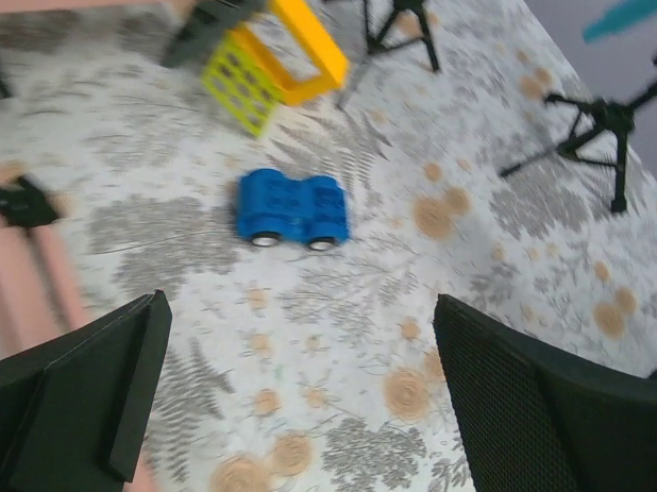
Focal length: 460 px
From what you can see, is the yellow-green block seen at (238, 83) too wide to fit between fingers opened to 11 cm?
Nope.
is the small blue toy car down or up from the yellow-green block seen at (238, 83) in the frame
Down.
